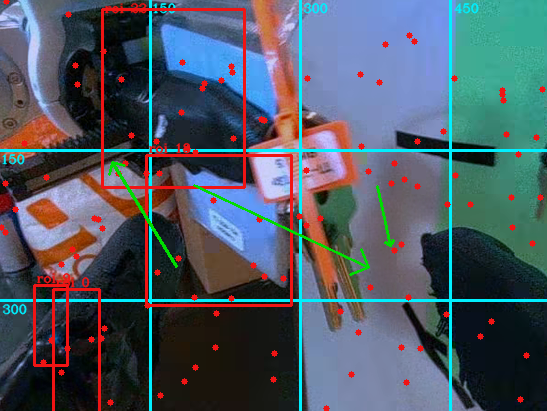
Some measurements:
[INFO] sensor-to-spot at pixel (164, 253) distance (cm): 9.2
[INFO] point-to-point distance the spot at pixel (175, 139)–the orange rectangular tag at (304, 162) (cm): 4.6
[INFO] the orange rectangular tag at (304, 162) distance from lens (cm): 8.8
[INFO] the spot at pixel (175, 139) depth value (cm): 11.3
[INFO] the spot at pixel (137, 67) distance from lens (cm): 13.0
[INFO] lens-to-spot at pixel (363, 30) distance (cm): 40.7
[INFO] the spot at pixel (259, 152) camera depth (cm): 9.1
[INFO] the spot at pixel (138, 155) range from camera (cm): 15.0
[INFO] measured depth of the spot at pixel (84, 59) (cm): 13.9
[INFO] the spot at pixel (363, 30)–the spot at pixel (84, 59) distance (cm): 34.6
